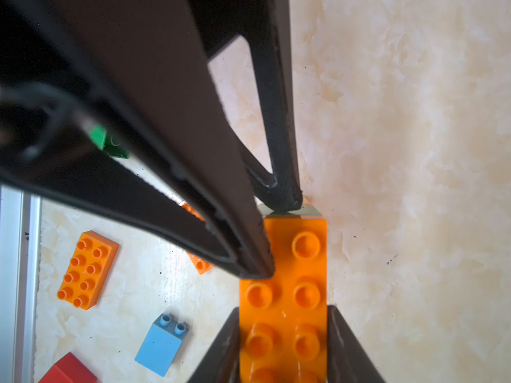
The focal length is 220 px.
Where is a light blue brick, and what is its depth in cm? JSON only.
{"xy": [166, 335], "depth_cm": 20.8}
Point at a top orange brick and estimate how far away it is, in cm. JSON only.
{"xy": [92, 257], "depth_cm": 21.3}
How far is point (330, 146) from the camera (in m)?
0.21
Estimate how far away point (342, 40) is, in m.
0.21
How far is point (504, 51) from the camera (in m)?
0.21
